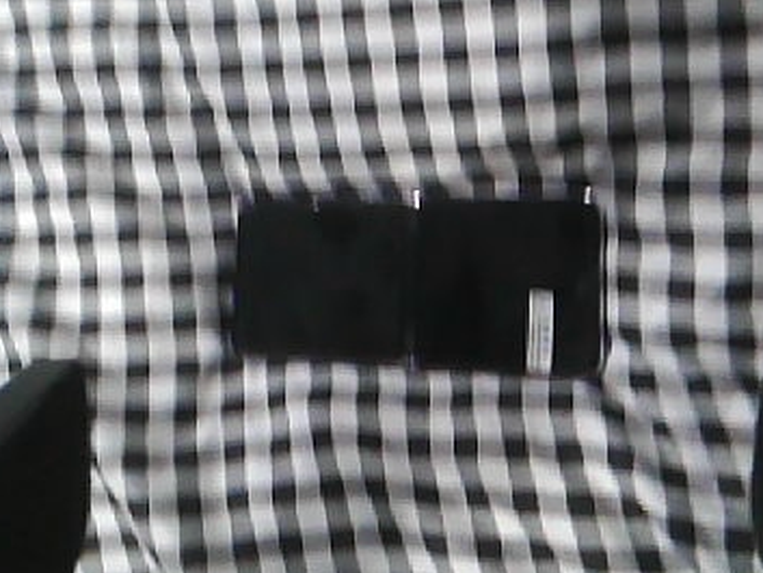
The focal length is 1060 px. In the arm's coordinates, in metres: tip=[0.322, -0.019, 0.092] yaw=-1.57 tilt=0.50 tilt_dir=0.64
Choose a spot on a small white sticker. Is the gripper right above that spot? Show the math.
Small white sticker: pixel (539, 329)
Where the gripper would land: (656, 276)
Offset right in the image ≈ -0.045 m
Offset up in the image ≈ -0.023 m
Image right, in the arm's axes = (cos(yaw), sin(yaw)) = (cos(-1.57), sin(-1.57)) = (0.001, -1.000)
Image up, in the arm's axes = (-sin(yaw), cos(yaw)) = (1.000, 0.001)
Move = offset right · image right + offset up · image up = -0.045 · (0.001, -1.000) + (-0.023) · (1.000, 0.001) = (-0.023, 0.045) m
Goal = tip + move = (0.322, -0.019) + (-0.023, 0.045) = (0.299, 0.026) m
Length of the move = √((-0.023)² + 0.045²) = 0.051 m
Lined up (within 0.02 m)? 0.051 ≥ 0.02, so no
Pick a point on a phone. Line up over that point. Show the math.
Phone: pixel (420, 288)
Where the gripper would land: (656, 276)
Offset right in the image ≈ -0.097 m
Offset up in the image ≈ -0.009 m
Image right, in the arm's axes = (cos(yaw), sin(yaw)) = (cos(-1.57), sin(-1.57)) = (0.001, -1.000)
Image up, in the arm's axes = (-sin(yaw), cos(yaw)) = (1.000, 0.001)
Move = offset right · image right + offset up · image up = -0.097 · (0.001, -1.000) + (-0.009) · (1.000, 0.001) = (-0.009, 0.097) m
Goal = tip + move = (0.322, -0.019) + (-0.009, 0.097) = (0.313, 0.078) m
Length of the move = √((-0.009)² + 0.097²) = 0.097 m
Lined up to begin with (within 0.02 m)? 0.097 ≥ 0.02, so no
